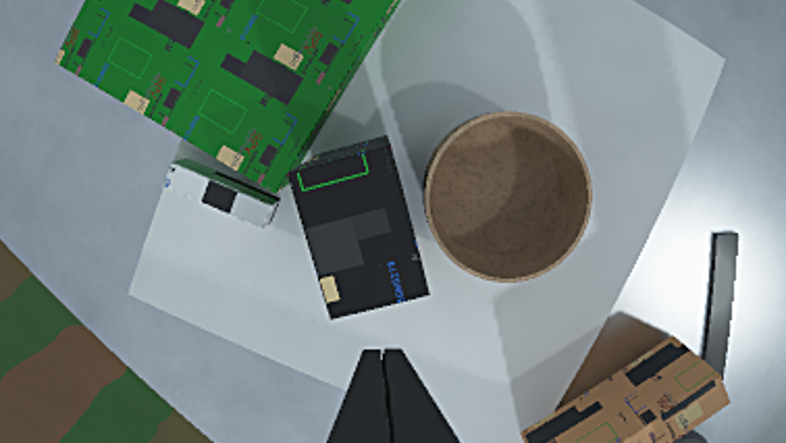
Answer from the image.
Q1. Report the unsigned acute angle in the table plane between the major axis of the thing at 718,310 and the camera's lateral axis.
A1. Around 87°

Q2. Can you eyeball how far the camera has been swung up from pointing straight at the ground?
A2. Around 10°

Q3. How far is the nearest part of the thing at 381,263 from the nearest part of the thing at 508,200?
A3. Around 0.4 inches

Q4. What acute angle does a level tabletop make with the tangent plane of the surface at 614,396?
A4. Around 90°

